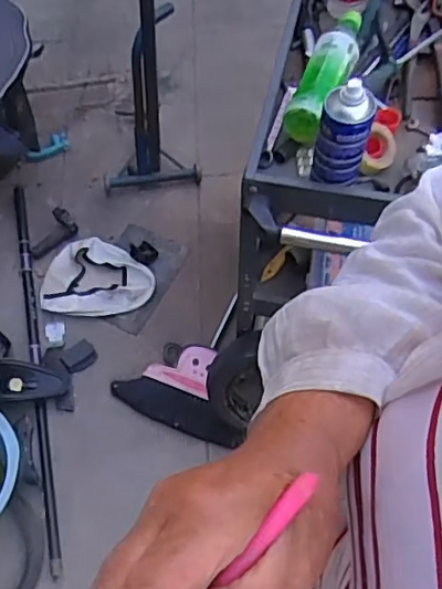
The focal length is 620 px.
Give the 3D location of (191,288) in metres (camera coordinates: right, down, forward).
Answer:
(-0.081, -0.004, 1.598)

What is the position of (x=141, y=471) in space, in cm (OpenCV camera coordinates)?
(-19.1, 42.4, 141.6)

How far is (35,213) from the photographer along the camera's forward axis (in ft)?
5.896

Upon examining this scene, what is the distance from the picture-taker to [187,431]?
1462mm

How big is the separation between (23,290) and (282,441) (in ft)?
4.951

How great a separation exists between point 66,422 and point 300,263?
0.687 m

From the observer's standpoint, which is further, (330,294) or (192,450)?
(192,450)

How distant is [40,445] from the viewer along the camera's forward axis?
142.8 cm

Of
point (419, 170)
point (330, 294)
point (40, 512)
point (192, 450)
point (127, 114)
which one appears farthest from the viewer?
point (127, 114)

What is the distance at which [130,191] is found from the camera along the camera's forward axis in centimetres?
184.6

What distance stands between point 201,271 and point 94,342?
12.97 inches

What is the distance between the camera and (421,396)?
0.940 ft

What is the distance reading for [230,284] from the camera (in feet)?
5.337

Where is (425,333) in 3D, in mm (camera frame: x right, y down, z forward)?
(103, 22, 325)

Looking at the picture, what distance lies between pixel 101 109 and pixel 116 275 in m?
0.671

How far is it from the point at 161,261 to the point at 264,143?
0.741 meters

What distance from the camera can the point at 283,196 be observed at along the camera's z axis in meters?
0.922

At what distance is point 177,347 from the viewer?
1.600 metres

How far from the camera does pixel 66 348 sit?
1.569m

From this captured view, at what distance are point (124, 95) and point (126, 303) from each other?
78.1 cm

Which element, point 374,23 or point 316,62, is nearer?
point 316,62

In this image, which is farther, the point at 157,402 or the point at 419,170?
the point at 157,402

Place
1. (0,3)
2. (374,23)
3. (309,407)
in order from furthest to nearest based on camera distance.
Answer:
(0,3), (374,23), (309,407)
